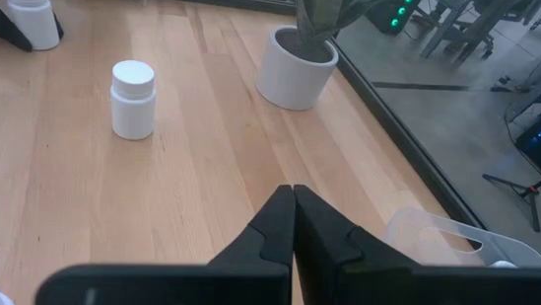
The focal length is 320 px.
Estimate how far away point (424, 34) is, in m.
3.369
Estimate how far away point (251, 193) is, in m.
0.319
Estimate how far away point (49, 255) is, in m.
0.229
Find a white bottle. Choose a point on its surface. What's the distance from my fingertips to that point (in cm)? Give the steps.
Where the fingertips would meet: at (291, 206), depth ≈ 10.9 cm
White bottle: at (28, 0), depth ≈ 32.7 cm
Ahead = object depth − fingertip depth = 32.7 − 10.9 = 21.8 cm
Right of the fingertips ≈ -25.1 cm
Down from the fingertips ≈ -17.4 cm
Straight-line distance = √(ahead² + right² + down²) = √(21.8² + (-25.1)² + (-17.4)²) = 37.5 cm
